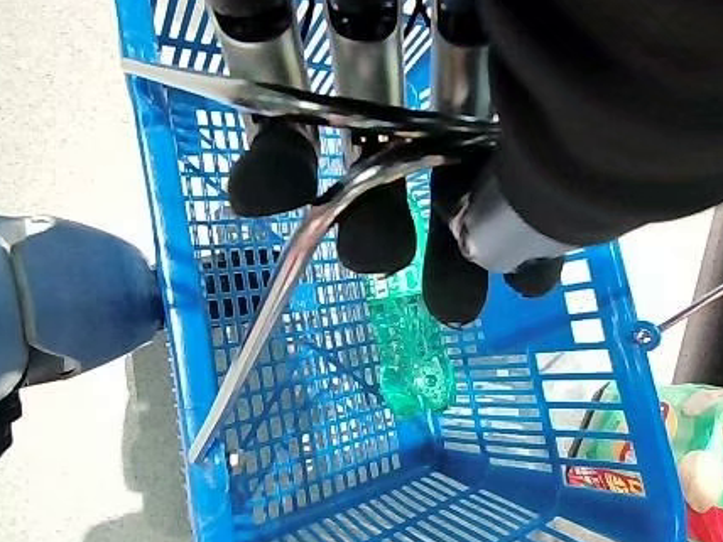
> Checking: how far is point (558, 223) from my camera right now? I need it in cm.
About 8.2 centimeters
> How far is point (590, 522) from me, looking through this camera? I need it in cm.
About 34.9 centimeters
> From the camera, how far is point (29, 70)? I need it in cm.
About 55.4 centimeters
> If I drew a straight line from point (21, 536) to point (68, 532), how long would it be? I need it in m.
About 0.040 meters
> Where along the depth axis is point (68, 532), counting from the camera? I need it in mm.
About 518 millimeters
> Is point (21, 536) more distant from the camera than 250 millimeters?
Yes
